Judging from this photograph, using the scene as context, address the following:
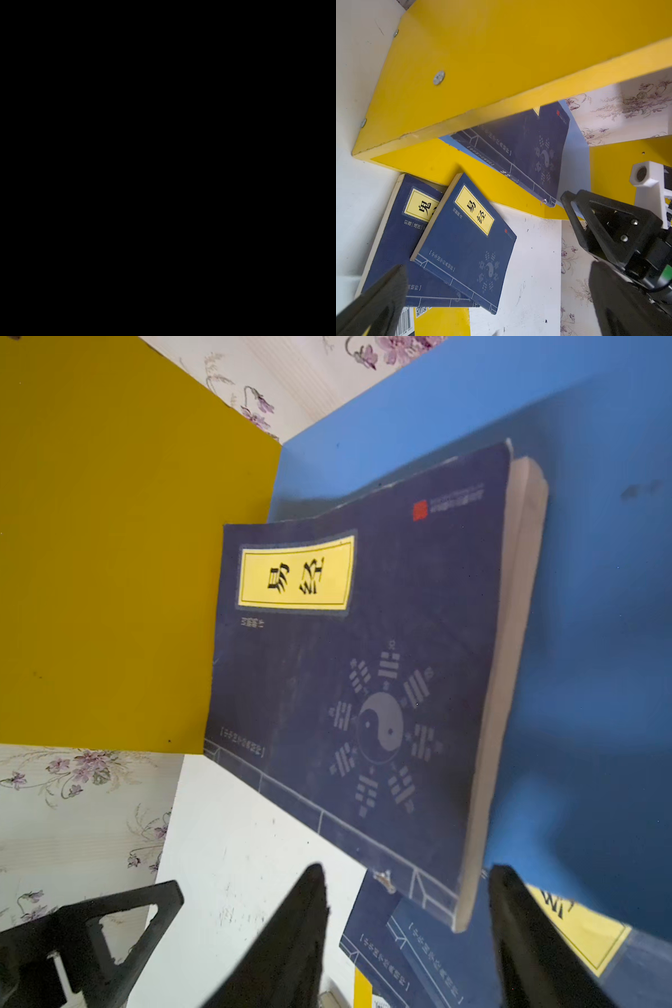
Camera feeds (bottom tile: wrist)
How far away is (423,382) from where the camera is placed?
0.17 meters

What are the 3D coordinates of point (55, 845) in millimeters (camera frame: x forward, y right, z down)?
(632, -396, 235)

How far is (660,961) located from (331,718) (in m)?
0.18

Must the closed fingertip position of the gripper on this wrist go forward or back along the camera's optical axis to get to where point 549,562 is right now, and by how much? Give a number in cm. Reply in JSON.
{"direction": "forward", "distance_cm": 1.7}

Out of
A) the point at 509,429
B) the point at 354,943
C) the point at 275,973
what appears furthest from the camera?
the point at 354,943

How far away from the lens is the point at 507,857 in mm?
105

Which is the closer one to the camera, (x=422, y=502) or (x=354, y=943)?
(x=422, y=502)

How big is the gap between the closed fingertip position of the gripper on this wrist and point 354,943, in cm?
24.2

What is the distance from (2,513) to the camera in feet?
0.63

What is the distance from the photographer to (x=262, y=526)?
21.2 centimetres

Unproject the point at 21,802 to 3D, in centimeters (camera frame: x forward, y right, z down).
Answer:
(60.7, -42.1, 16.7)

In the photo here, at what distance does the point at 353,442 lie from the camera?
207mm

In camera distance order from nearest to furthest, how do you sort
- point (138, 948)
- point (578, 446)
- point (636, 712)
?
point (636, 712), point (578, 446), point (138, 948)

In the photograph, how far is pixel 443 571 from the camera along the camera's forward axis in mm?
114

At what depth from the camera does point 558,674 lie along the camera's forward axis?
10.3 cm

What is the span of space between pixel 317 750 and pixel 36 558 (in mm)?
155

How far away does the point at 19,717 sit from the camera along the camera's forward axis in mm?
198

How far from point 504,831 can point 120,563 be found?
0.22 meters

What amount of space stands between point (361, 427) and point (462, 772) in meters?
0.18

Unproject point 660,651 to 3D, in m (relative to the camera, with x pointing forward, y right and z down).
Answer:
(0.084, 0.084, -0.005)

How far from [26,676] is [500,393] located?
0.23m

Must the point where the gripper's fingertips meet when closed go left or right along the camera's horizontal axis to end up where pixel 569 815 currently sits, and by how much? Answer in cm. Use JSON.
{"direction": "right", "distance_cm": 4.8}

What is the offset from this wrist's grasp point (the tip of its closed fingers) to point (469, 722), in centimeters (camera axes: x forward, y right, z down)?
(1.1, 2.3, -3.6)

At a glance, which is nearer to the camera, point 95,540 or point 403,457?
point 403,457

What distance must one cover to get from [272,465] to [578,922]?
1.039ft

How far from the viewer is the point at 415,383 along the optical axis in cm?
17.7
